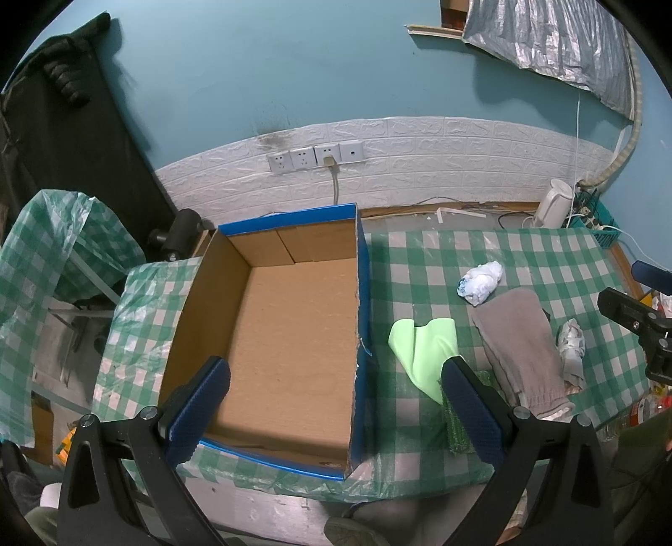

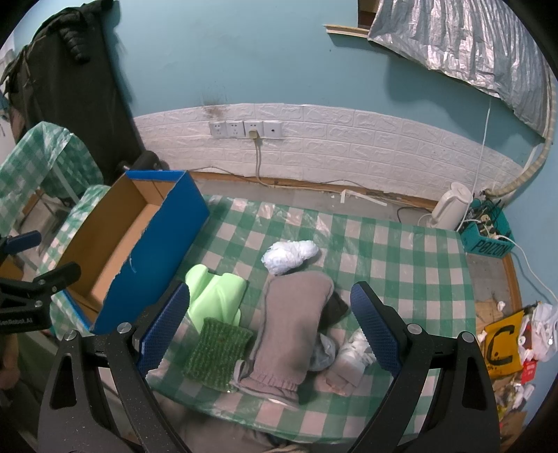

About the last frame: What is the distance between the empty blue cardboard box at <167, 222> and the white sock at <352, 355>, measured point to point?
About 33.6 cm, straight-line.

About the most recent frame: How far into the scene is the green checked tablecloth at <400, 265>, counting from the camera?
Around 34.7 cm.

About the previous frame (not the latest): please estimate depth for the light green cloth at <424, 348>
Depth: 31.1 cm.

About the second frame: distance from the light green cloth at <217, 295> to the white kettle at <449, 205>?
About 86.6 cm apart.

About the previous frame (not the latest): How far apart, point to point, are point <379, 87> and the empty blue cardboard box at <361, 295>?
They're about 70.0 cm apart.

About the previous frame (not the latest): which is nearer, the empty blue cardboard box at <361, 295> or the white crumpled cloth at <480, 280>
The empty blue cardboard box, it seems.

